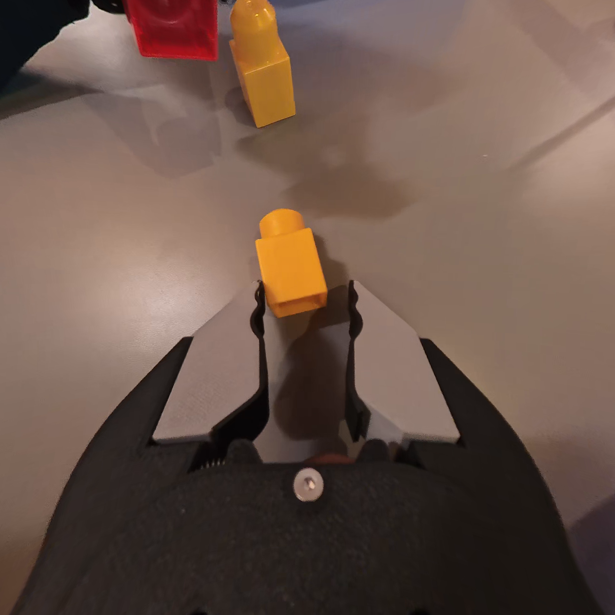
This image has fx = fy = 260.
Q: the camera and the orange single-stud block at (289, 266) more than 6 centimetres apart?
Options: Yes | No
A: Yes
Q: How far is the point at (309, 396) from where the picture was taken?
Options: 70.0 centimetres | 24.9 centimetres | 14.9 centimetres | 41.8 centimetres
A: 14.9 centimetres
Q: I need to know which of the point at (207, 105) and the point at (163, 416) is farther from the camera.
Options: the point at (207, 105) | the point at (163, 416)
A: the point at (207, 105)
